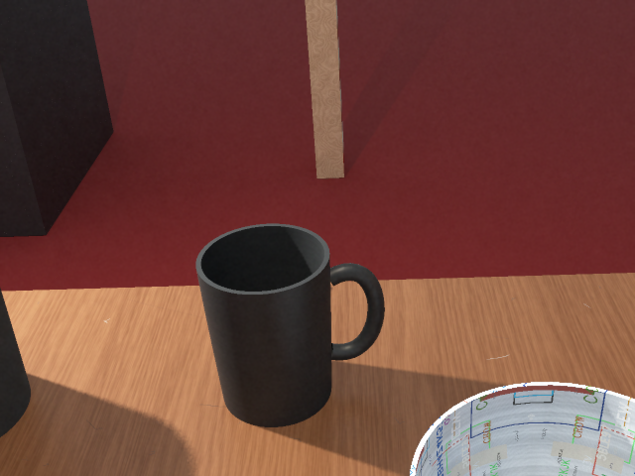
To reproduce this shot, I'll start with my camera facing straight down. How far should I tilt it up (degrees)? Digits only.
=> 60
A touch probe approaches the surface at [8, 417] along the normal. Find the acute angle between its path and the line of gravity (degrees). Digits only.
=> 89
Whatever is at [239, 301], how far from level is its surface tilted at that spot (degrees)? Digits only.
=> 89
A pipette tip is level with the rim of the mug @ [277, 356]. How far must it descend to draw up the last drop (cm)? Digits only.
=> 8.7
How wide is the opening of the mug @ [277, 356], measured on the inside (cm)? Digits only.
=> 6.7
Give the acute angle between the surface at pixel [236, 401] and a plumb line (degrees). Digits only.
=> 3
